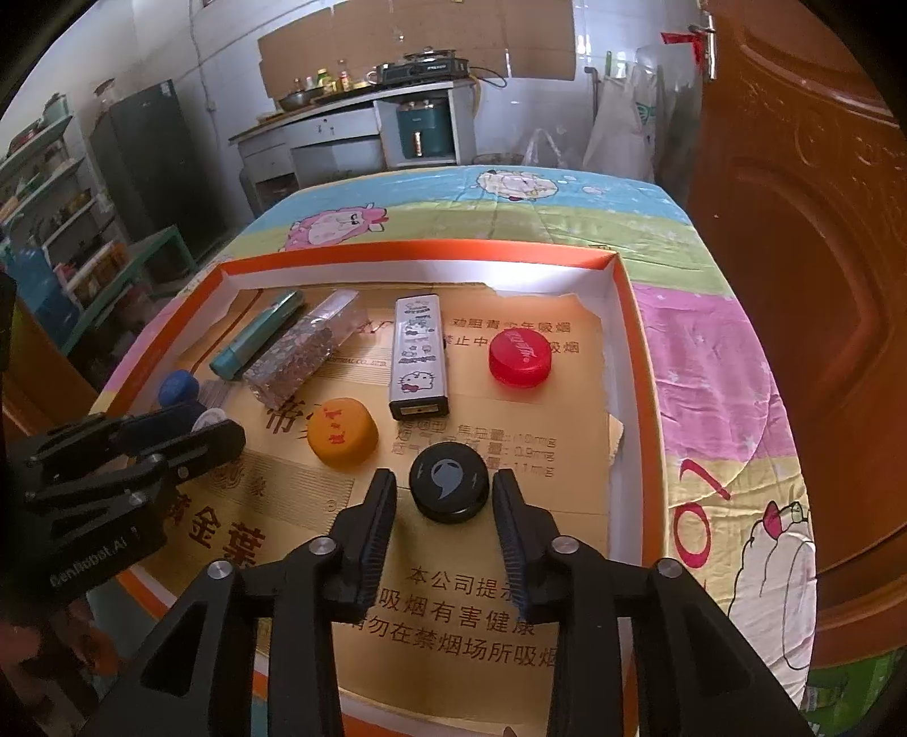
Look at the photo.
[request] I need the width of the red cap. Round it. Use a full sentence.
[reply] Width-wise, the red cap comes in at 3 centimetres.
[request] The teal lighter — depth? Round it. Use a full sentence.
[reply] The picture puts the teal lighter at a depth of 18 centimetres.
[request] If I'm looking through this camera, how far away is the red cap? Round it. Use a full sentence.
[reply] The red cap lies at roughly 16 centimetres from the camera.
